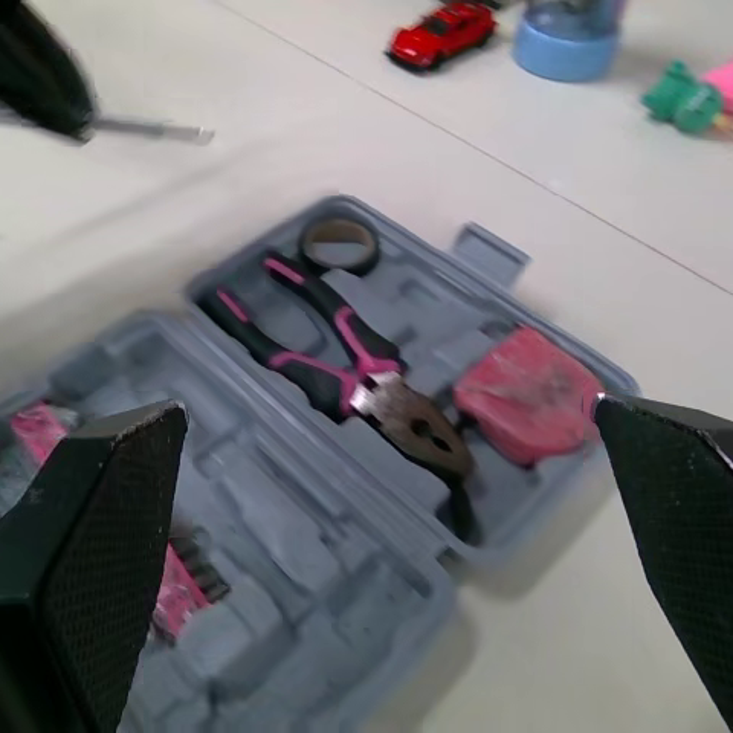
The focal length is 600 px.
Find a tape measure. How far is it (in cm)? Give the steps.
Position in the image: (523, 394)
Endpoints: (488, 353), (578, 448)
Size in the image = √((578 - 488)² + (448 - 353)²) = 131 px
Real size ≈ 5.9 cm
Distance = focal length × real size / size in the image = 600 × 5.9 / 131 = 27.0 cm
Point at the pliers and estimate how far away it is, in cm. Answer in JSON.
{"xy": [326, 384], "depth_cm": 27.3}
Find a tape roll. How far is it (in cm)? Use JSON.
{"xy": [341, 242], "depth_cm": 34.2}
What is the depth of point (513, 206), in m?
0.367
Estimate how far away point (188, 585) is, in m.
0.220
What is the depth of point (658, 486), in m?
0.082
